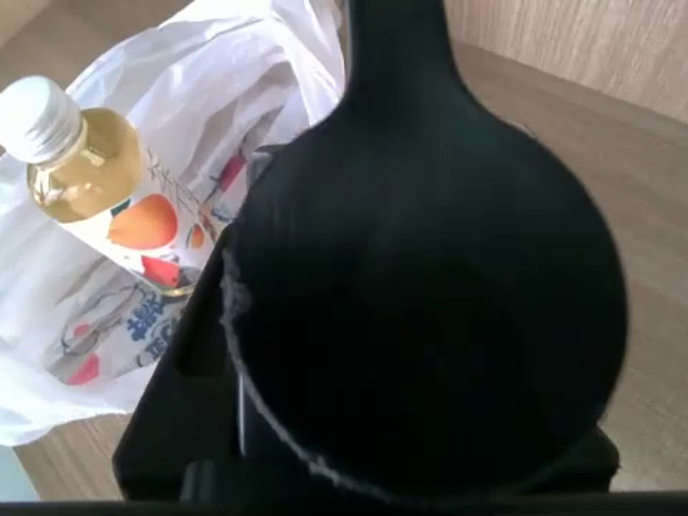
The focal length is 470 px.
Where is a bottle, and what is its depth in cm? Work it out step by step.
Location: (103, 187)
Edge pixels: (62, 225), (143, 144)
Span in the image = √((143 - 62)² + (225 - 144)²) = 115 px
Actual span ≈ 6.3 cm
Depth = focal length · actual span / span in the image = 470 · 6.3 / 115 = 25.7 cm
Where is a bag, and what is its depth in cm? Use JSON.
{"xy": [39, 328], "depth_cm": 36.6}
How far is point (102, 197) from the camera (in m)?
0.25
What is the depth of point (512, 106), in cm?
36.0
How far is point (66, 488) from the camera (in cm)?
32.3
